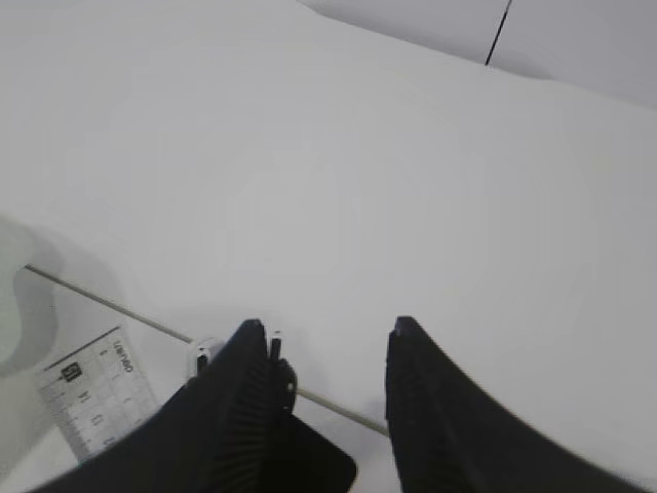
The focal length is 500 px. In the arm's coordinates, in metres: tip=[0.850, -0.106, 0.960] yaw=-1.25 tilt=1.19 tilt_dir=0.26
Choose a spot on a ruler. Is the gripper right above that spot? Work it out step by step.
Ruler: at (98, 402)
Spot straight below the gripper: (279, 473)
Error right in the picture ~ -0.064 m
Error up in the picture ~ 0.010 m
Picture right, in the arm's axes = (cos(yaw), sin(yaw)) = (cos(-1.25), sin(-1.25)) = (0.315, -0.949)
Picture up, in the arm's axes = (-sin(yaw), cos(yaw)) = (0.949, 0.315)
Move = error right * picture right + error up * picture up = -0.064 * (0.315, -0.949) + 0.010 * (0.949, 0.315) = (-0.011, 0.064) m
Target = tip + move = (0.850, -0.106) + (-0.011, 0.064) = (0.839, -0.042) m
Distance to move = sqrt((-0.011)**2 + 0.064**2) = 0.065 m
Lined up (within 0.02 m)? 0.065 >= 0.02, so no
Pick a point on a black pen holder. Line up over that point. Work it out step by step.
Black pen holder: at (309, 463)
Spot straight below the gripper: (279, 473)
Error right in the picture ~ 0.010 m
Error up in the picture ~ 0.003 m
Picture right, in the arm's axes = (cos(yaw), sin(yaw)) = (cos(-1.25), sin(-1.25)) = (0.315, -0.949)
Picture up, in the arm's axes = (-sin(yaw), cos(yaw)) = (0.949, 0.315)
Move = error right * picture right + error up * picture up = 0.010 * (0.315, -0.949) + 0.003 * (0.949, 0.315) = (0.006, -0.009) m
Target = tip + move = (0.850, -0.106) + (0.006, -0.009) = (0.856, -0.115) m
Distance to move = sqrt(0.006**2 + (-0.009)**2) = 0.011 m
Lined up to begin with (within 0.02 m)? 0.011 < 0.02, so yes
